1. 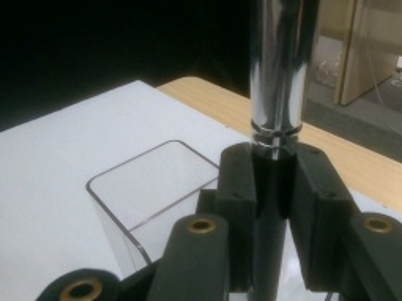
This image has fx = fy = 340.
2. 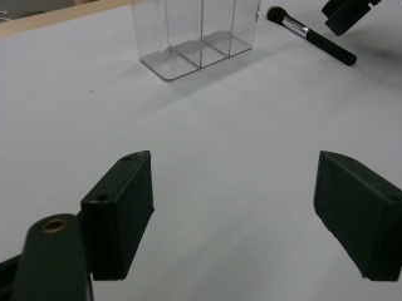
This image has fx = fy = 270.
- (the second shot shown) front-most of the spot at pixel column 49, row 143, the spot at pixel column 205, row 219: spot at pixel column 205, row 219
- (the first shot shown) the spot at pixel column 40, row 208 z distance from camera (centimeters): 33.2
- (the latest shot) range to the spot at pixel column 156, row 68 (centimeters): 28.4
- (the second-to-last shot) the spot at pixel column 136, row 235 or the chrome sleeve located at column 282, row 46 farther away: spot at pixel column 136, row 235
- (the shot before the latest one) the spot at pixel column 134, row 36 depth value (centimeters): 57.4
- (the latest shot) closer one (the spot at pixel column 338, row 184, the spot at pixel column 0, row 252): spot at pixel column 338, row 184
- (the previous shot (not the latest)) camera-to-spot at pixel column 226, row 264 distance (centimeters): 6.2
